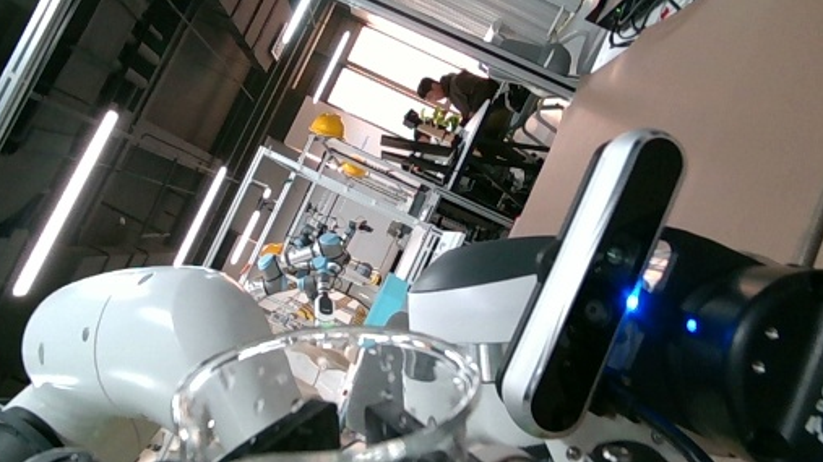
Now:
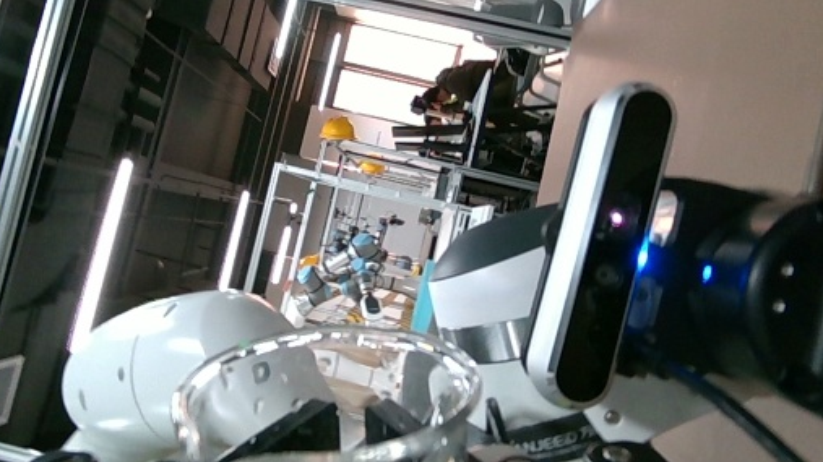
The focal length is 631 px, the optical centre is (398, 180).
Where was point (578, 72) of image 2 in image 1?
[576, 122]
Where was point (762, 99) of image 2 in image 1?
[747, 193]
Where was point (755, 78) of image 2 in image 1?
[745, 171]
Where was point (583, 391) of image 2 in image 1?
moved
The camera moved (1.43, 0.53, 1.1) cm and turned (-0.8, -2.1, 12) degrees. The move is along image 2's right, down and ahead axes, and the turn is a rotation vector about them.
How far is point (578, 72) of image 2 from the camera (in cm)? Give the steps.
Match in image 1: (576, 122)
Lens distortion: small
With the camera's turn undone = (576, 122) rotated by (0.8, 2.1, -12) degrees = (584, 74)
Disparity in x = 584 − 578 = 6 px, too small to triangulate
Estimated depth ≈ 123.3 cm
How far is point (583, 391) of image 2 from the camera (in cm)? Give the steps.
Match in image 1: it moved, so can't triangulate
Estimated depth ≈ 18.1 cm
